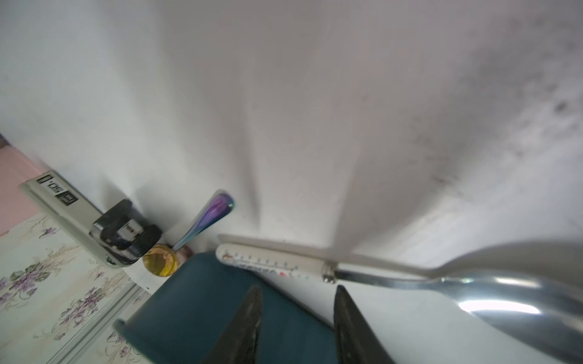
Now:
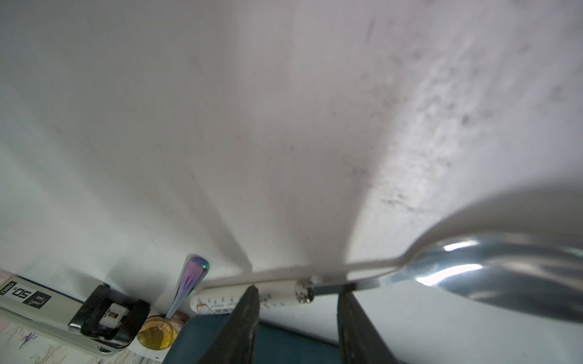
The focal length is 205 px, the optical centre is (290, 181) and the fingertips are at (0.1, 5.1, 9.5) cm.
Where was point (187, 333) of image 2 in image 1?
[187, 270]
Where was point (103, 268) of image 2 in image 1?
[132, 184]
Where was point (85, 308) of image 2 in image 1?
[109, 215]
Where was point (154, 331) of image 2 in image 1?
[159, 257]
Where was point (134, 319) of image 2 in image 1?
[145, 240]
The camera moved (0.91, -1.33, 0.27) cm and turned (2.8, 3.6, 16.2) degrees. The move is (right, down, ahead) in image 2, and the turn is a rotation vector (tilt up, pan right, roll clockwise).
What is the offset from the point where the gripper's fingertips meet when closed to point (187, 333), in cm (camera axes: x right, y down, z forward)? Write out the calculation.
In image 1: (187, 270)
Lens distortion: small, but non-square pixels can throw off triangulation
Estimated depth ≈ 13.2 cm
Right of the camera ≈ -6.7 cm
Down from the camera ≈ 9.2 cm
Offset = (right, down, depth) − fingertips = (-6.7, 9.2, 13.2) − (0.1, 5.1, 9.5) = (-6.8, 4.1, 3.7) cm
Would the fingertips close on that exact spot? no
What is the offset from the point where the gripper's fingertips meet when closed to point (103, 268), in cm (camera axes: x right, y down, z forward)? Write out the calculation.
In image 1: (132, 184)
Lens distortion: small, but non-square pixels can throw off triangulation
Estimated depth ≈ 14.2 cm
Right of the camera ≈ -13.1 cm
Down from the camera ≈ 5.7 cm
Offset = (right, down, depth) − fingertips = (-13.1, 5.7, 14.2) − (0.1, 5.1, 9.5) = (-13.2, 0.6, 4.7) cm
Would the fingertips close on that exact spot? no
